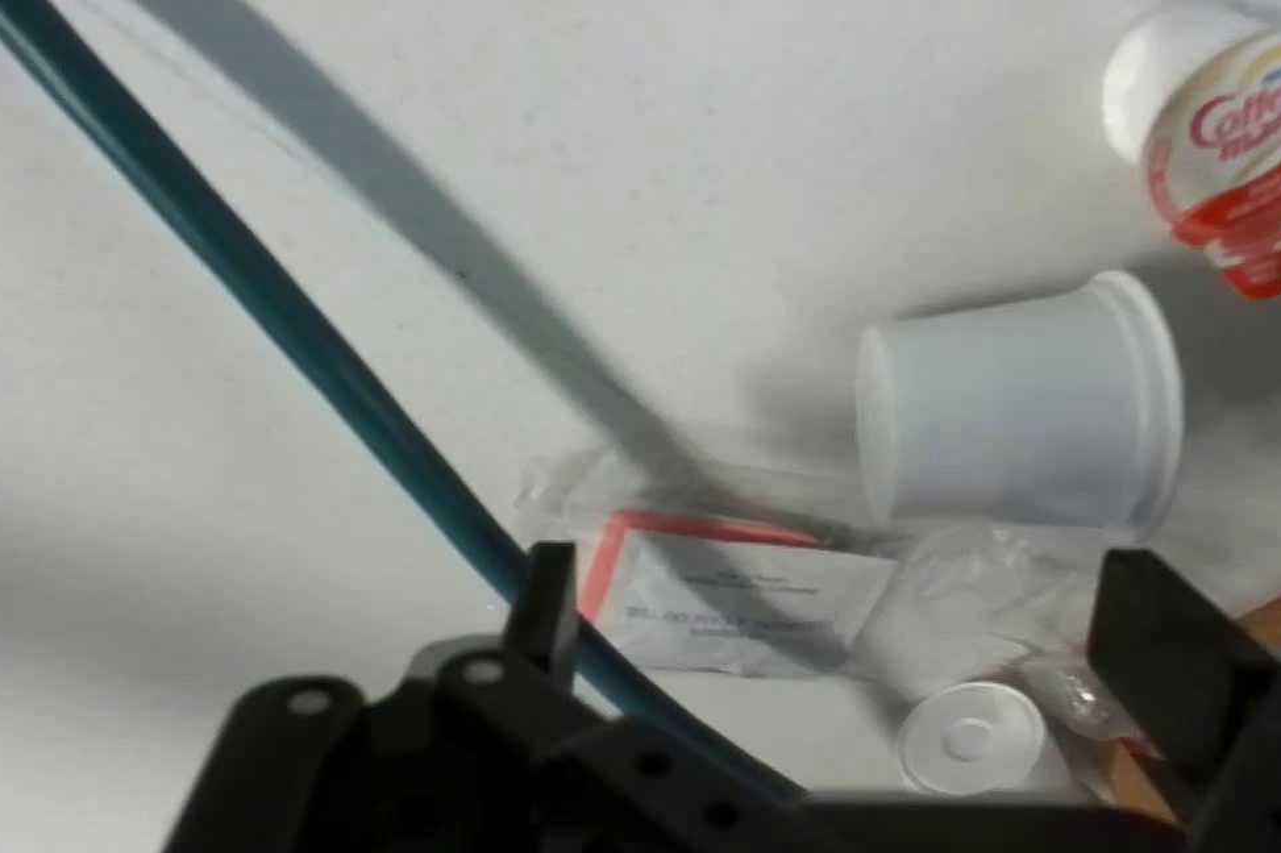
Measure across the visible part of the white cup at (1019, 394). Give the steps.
Actual span ≈ 3.9 cm
Opposite edges: (1019, 302), (1019, 521)
Apparent span = 521 - 302 = 219 px
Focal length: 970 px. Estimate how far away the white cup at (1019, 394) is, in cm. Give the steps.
Distance = focal length × actual span / apparent span = 970 × 3.9 / 219 = 17.3 cm
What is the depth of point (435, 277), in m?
0.169
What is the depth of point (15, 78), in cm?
14.2
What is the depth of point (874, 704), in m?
0.254
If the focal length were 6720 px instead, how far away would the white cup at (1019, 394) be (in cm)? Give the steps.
Distance = focal length × actual span / apparent span = 6720 × 3.9 / 219 = 119.7 cm
